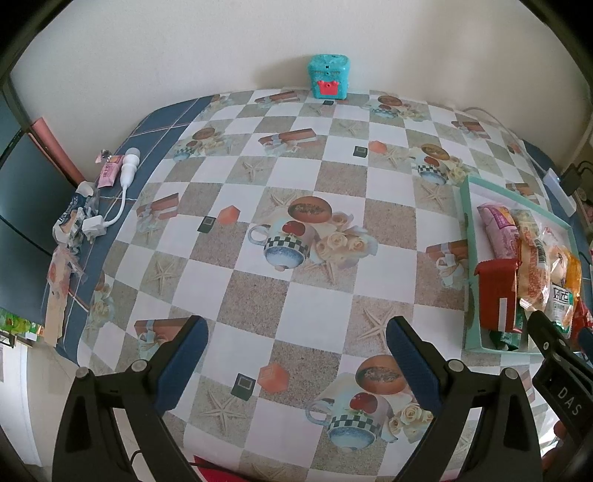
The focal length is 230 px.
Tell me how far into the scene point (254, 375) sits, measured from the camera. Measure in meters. approximately 0.199 meters
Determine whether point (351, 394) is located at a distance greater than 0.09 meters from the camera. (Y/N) Y
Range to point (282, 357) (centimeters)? approximately 20.5 centimeters
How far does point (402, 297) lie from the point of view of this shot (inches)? approximately 8.5 inches
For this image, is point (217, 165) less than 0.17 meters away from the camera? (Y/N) N
